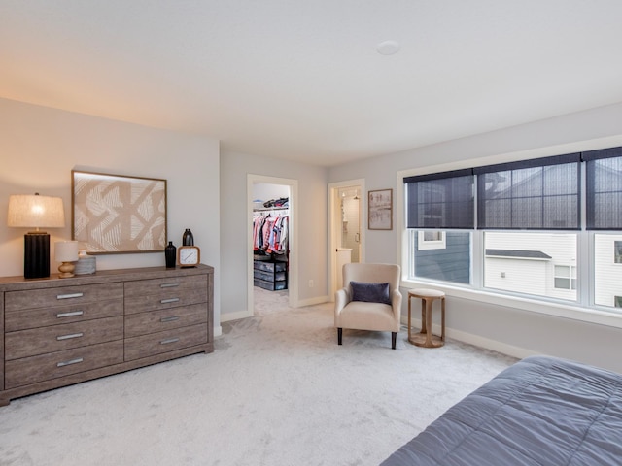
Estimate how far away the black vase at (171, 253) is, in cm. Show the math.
Endpoints: (170, 241), (170, 268)
Real size ~ 29.6 cm
Size in pixels = 268 - 241 = 27 px
Focal length ~ 310 px
Depth = focal length * real size / size in pixels = 310 * 29.6 / 27 = 339.9 cm
